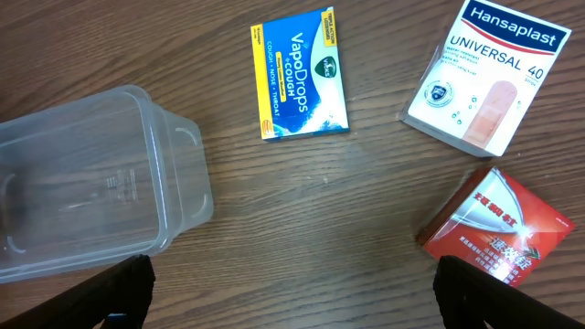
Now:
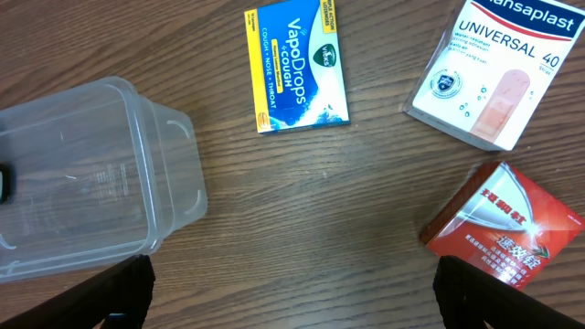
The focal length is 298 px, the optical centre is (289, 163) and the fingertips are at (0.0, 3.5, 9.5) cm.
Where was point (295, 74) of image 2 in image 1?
[298, 85]
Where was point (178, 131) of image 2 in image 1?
[186, 137]
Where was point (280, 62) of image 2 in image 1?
[283, 73]
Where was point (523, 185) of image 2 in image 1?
[513, 189]
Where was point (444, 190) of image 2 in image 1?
[440, 195]
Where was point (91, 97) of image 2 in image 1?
[105, 105]
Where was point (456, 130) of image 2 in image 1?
[449, 137]
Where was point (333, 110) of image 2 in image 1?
[333, 118]
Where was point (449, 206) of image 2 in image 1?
[444, 210]
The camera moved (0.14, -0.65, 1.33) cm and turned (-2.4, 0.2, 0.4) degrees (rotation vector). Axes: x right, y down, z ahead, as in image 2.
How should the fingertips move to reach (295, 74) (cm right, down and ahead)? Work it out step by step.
Same point in image 1: (298, 85)
Lens distortion: small
With the camera's turn undone = (298, 85) rotated by (2.4, -0.2, -0.4) degrees = (296, 71)
Shift in y = 71 - 74 = -3 px, too small to triangulate
Depth by eye: about 25.5 cm
Right of the camera = (x - centre x) * depth / focal length = (295 - 289) * 25.5 / 298 = 0.5 cm
Down from the camera = (y - centre y) * depth / focal length = (74 - 163) * 25.5 / 298 = -7.6 cm
Offset = (right, down, depth) - fingertips = (0.5, -7.6, 25.5) - (0.0, 3.5, 9.5) = (0.5, -11.1, 16.0) cm
Between the fingers? no
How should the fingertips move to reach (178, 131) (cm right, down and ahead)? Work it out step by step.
Same point in image 1: (186, 137)
Lens distortion: small
With the camera's turn undone = (186, 137) rotated by (2.4, -0.2, -0.4) degrees = (184, 125)
Shift in x = 184 - 178 = 6 px, too small to triangulate
Depth by eye: about 26.9 cm
Right of the camera = (x - centre x) * depth / focal length = (178 - 289) * 26.9 / 298 = -10.0 cm
Down from the camera = (y - centre y) * depth / focal length = (131 - 163) * 26.9 / 298 = -2.9 cm
Offset = (right, down, depth) - fingertips = (-10.0, -2.9, 26.9) - (0.0, 3.5, 9.5) = (-10.0, -6.4, 17.4) cm
Between the fingers? no
